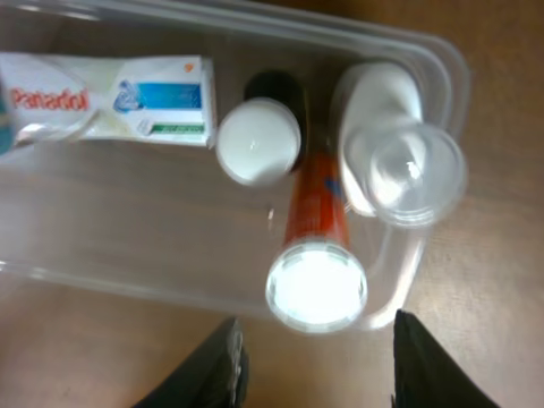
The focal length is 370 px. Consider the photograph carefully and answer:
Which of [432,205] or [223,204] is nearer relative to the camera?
[432,205]

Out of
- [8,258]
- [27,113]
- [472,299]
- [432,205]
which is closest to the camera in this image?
[432,205]

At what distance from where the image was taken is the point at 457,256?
0.264 m

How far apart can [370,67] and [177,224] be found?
0.192 meters

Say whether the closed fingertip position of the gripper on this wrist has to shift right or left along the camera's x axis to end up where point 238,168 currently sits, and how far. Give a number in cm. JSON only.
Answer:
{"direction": "left", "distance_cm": 2.0}

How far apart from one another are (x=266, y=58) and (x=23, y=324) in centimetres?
31.0

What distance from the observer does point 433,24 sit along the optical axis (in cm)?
21.3

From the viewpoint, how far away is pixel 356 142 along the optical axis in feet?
0.416

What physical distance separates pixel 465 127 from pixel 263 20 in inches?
5.74

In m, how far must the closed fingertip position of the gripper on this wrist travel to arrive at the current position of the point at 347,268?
0.031

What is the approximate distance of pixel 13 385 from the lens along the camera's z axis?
1.208ft

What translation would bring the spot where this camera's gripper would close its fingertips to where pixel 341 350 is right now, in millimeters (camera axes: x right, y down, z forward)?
(52, 90, 214)

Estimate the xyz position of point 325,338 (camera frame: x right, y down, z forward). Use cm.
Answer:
(4.6, 11.3, 30.6)

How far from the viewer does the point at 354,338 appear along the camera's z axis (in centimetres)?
30.3

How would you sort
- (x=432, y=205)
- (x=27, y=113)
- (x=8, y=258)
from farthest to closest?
(x=8, y=258)
(x=27, y=113)
(x=432, y=205)

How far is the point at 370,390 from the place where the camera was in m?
0.321

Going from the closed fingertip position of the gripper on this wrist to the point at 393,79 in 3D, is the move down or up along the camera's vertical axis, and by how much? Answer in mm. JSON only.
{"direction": "up", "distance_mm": 81}

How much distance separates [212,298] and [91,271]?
100 millimetres

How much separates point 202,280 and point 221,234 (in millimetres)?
46

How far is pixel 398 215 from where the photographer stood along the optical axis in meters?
0.105

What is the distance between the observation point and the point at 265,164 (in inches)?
5.29

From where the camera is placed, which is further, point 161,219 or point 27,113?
point 161,219

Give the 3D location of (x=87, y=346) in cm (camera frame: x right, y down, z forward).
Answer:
(-16.3, 12.6, 33.9)

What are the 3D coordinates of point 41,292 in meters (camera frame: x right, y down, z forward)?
(-0.192, 0.075, 0.324)

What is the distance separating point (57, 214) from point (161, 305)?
10.7 centimetres

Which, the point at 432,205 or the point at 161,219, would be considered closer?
the point at 432,205

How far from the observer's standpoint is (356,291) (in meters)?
0.121
